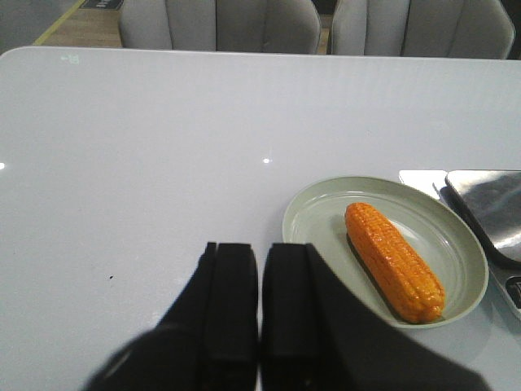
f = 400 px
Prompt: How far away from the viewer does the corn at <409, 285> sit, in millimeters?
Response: 333 millimeters.

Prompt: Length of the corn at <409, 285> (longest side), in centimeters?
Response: 12.8 centimeters.

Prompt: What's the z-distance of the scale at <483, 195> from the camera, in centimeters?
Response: 44.3 centimeters.

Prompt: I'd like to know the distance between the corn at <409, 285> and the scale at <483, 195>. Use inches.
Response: 7.0 inches.

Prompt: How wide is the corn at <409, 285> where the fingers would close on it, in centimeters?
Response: 4.3 centimeters.

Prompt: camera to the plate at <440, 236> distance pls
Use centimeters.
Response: 42.7 centimeters.

